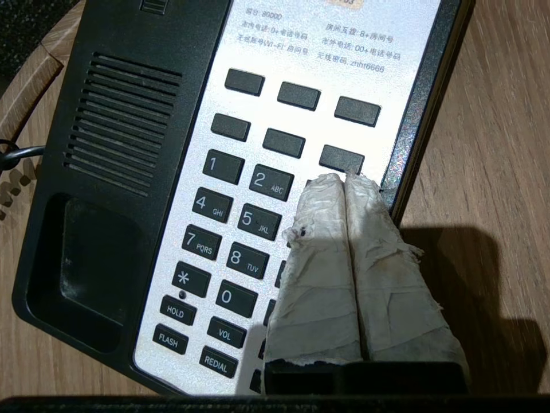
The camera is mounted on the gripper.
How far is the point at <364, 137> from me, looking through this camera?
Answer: 11.8 centimetres
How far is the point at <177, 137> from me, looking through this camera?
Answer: 14.0 centimetres
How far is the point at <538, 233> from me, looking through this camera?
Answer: 13.9 centimetres
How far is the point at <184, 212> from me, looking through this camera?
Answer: 14.0 centimetres
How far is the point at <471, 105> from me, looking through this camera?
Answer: 15.3 centimetres
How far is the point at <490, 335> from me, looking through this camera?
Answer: 14.2 centimetres
